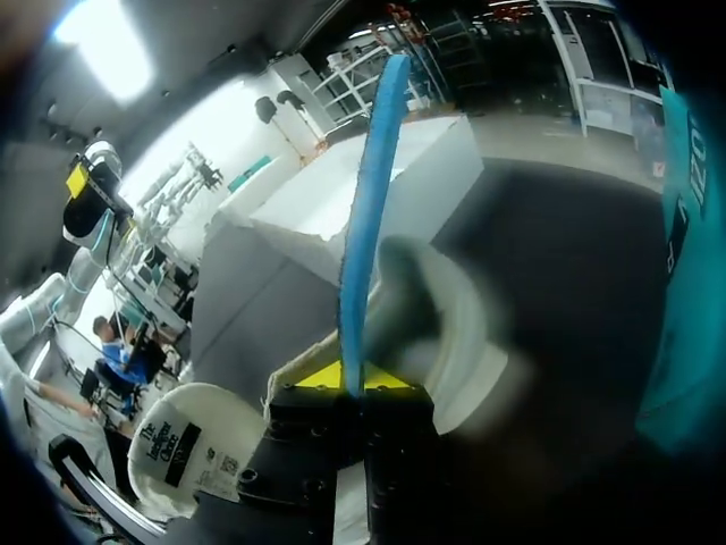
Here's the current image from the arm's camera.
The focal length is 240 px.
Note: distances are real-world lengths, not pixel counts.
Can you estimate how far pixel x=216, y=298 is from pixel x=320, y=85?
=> Roughly 4.46 m in a straight line.
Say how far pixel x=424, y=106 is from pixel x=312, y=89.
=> Around 2.61 m.
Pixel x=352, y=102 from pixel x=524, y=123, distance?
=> roughly 3.06 m
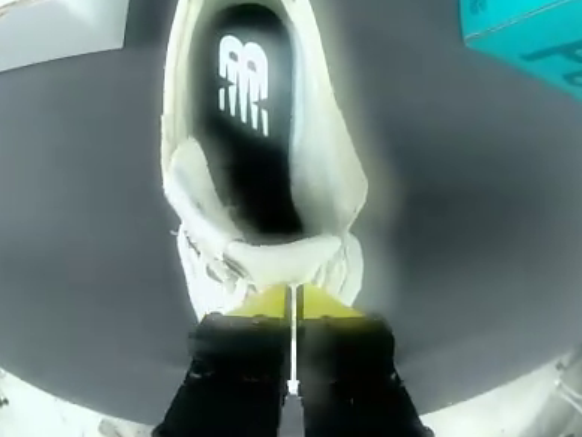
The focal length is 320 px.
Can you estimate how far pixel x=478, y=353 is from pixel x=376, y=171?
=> Roughly 0.26 m in a straight line.
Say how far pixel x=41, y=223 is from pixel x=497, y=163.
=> Around 0.41 m.
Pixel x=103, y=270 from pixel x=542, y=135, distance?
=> roughly 0.43 m
